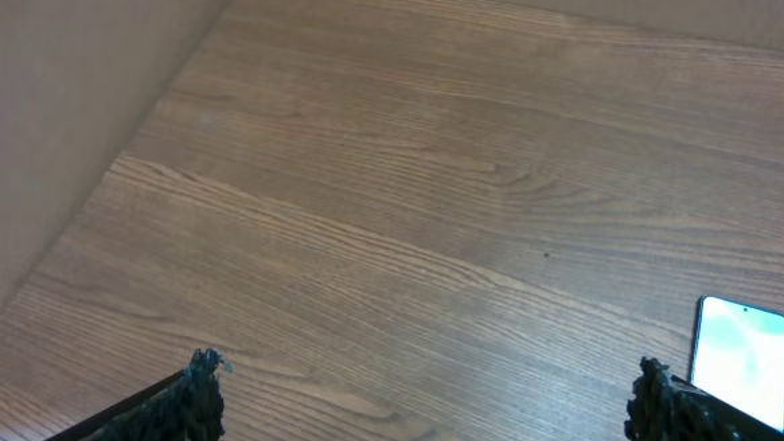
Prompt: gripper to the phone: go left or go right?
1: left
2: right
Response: 2

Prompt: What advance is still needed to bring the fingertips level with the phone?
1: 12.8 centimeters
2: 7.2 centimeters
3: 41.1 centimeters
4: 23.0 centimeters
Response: 4

